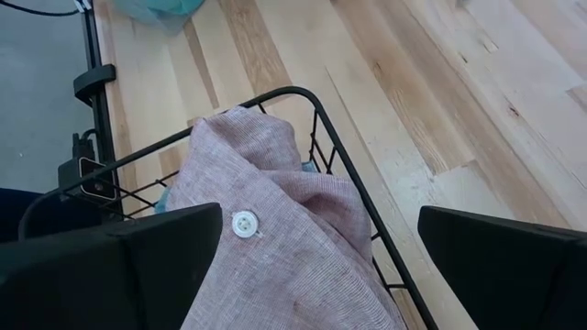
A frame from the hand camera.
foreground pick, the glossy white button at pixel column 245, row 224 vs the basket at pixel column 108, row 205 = glossy white button
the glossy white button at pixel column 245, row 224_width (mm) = 13
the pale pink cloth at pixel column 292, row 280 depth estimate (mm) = 148
